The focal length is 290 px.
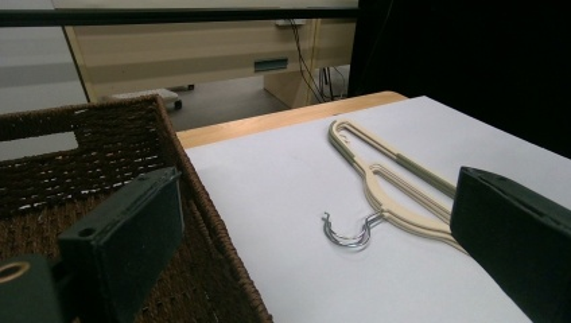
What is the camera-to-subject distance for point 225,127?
0.570 metres

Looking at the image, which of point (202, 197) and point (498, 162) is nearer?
point (202, 197)

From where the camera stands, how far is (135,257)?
0.222 ft

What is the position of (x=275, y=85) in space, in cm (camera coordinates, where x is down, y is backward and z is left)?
(-55.1, -211.8, 7.6)

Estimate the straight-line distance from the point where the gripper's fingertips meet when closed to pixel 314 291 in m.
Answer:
0.203

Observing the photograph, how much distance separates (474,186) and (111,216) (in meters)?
0.095

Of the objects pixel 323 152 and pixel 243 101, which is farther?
pixel 243 101

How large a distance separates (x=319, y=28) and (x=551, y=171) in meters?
1.416

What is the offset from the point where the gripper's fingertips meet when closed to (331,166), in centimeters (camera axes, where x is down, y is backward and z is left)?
(0.0, -33.8, -6.1)

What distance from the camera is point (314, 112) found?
64.6 centimetres

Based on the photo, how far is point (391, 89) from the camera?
1570mm

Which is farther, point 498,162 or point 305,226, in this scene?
point 498,162

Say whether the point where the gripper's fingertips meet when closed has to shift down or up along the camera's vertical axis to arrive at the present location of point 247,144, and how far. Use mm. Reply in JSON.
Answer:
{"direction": "up", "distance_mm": 36}

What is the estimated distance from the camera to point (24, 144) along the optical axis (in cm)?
118.0

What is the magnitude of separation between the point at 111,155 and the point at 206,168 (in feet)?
0.405

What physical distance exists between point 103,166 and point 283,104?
5.791 feet

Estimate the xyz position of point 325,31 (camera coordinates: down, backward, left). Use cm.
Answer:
(-74.6, -167.1, -22.5)

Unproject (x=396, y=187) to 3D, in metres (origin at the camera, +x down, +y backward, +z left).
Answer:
(0.038, -0.419, -0.159)

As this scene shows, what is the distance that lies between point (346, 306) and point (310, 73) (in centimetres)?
164.2

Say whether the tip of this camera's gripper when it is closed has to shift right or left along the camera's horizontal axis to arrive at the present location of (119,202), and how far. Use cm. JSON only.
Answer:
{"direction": "left", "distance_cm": 5.0}

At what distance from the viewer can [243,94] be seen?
216.4 centimetres

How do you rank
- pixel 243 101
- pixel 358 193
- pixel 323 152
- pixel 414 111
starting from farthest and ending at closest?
pixel 243 101
pixel 414 111
pixel 323 152
pixel 358 193

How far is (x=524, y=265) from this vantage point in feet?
0.226

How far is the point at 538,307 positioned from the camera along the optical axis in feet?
0.218

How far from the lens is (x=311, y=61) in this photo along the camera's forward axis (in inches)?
67.84

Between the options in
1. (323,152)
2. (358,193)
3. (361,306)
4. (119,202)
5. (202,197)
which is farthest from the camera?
(323,152)

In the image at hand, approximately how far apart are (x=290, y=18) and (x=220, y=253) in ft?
4.242
